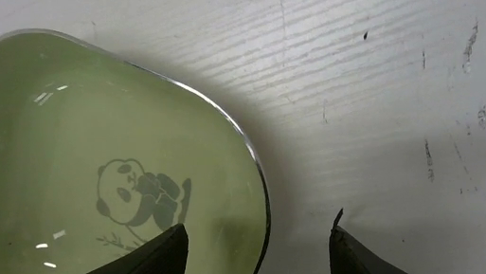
How far forward along the tool axis does the glassy plate @ (x=97, y=154) sit relative to the gripper's fingertips in centimetres? 4.7
How far across, left or right, is the glassy plate @ (x=97, y=154) from the jaws in centimetres? Use signs: + is right. -8.1
